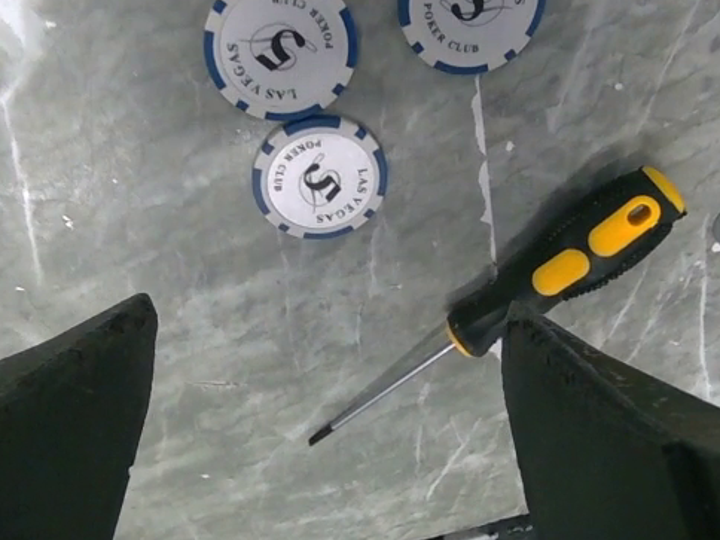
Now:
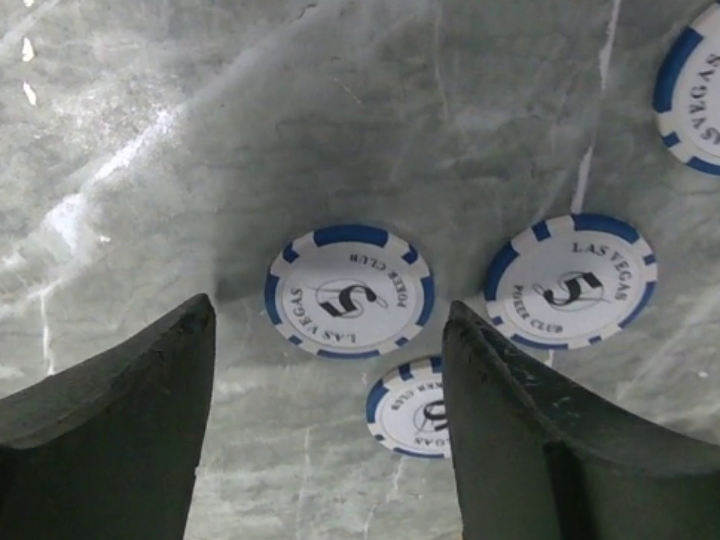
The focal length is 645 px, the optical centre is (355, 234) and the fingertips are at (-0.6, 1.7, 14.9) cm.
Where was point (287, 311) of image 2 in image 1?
[228, 72]
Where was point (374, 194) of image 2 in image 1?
out of view
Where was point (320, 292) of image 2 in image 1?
[253, 44]
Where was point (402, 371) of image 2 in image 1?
[348, 126]
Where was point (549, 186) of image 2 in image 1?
out of view
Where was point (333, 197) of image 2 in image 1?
out of view
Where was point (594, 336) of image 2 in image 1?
[508, 51]
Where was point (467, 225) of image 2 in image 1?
out of view
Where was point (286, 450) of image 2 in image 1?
[262, 250]
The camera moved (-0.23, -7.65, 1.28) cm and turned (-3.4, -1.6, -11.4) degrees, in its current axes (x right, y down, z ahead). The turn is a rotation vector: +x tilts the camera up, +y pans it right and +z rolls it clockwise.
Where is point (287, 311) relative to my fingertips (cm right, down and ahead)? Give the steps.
Same point in image 1: (228, 72)
Lens distortion: small
Corrected for the turn = (228, 72) rotated by (3.4, 1.6, 11.4) degrees = (283, 11)
Parallax in y = 11 - 311 = -300 px
Pixels from centre = 11 - 234 = -223 px
Depth = (focal length * move down - pixels from centre * move ahead) / parallax = (645 * (-7.65) - (-223) * 1.28) / (-300) = (-4934.25 - (-285.44)) / (-300) = -4648.81 / (-300) = 15.5 cm
Right of the camera = (x - centre x) * depth / focal length = (287 - 355) * 15.5 / 645 = -1.6 cm
Down from the camera = (y - centre y) * depth / focal length = (311 - 234) * 15.5 / 645 = 1.9 cm
Offset = (right, down, depth) - fingertips = (-1.6, 1.9, 15.5) - (-0.6, 1.7, 14.9) = (-1.0, 0.2, 0.6) cm
Between the fingers? yes
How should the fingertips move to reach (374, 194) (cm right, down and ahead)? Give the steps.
Same point in image 1: out of view, so can't triangulate
Depth ~ 13.9 cm
Right of the camera = (x - centre x) * depth / focal length = (374 - 355) * 13.9 / 645 = 0.4 cm
Down from the camera = (y - centre y) * depth / focal length = (194 - 234) * 13.9 / 645 = -0.9 cm
Offset = (right, down, depth) - fingertips = (0.4, -0.9, 13.9) - (-0.6, 1.7, 14.9) = (1.0, -2.6, -1.0) cm
Between the fingers? no
